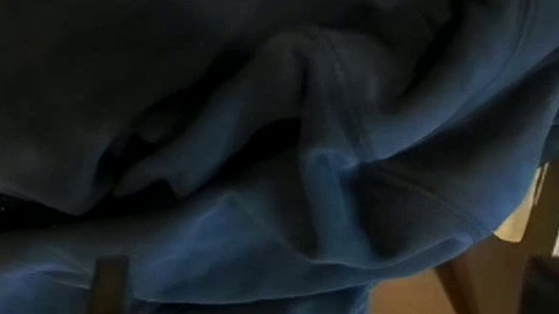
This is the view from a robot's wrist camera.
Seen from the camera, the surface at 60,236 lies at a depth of 38.0 centimetres.
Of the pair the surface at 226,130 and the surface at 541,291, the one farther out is the surface at 226,130.
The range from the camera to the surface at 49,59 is 36.0 centimetres.
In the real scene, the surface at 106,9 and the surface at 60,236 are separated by 12.4 centimetres, point to point.
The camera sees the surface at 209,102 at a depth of 33.3 centimetres.
